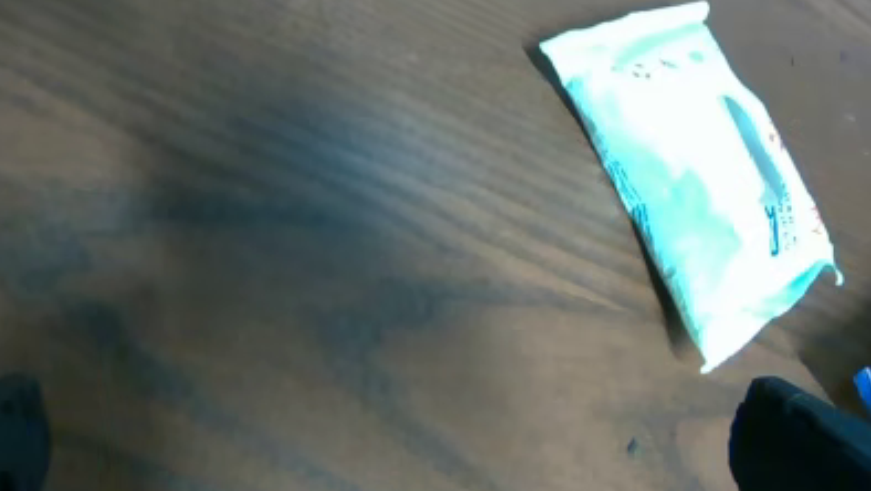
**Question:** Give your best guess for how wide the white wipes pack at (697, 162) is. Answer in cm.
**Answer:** Maybe 6.0 centimetres.

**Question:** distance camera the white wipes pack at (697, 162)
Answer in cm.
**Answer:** Roughly 24.4 centimetres from the viewpoint.

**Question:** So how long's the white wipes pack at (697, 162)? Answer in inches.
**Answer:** Looks like 4.7 inches.

